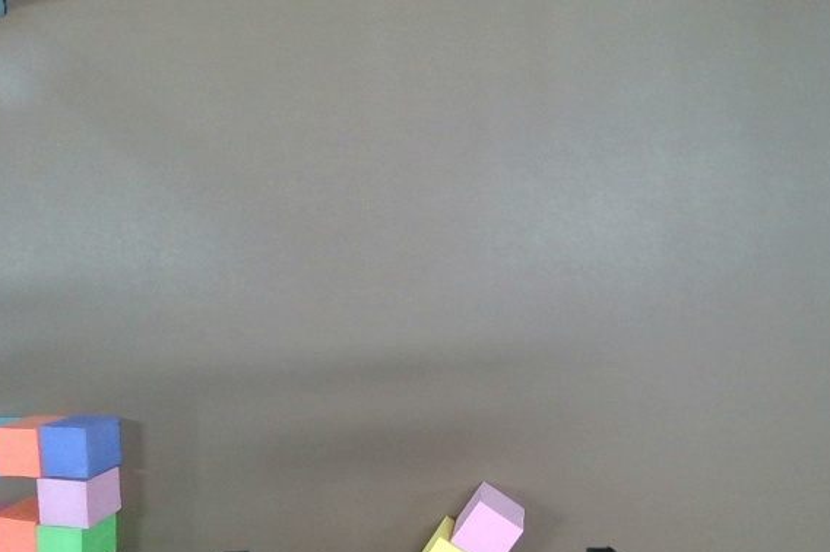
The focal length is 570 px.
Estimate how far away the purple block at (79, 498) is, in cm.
71.0
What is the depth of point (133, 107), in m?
0.659
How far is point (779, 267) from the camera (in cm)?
60.8
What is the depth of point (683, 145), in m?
0.601
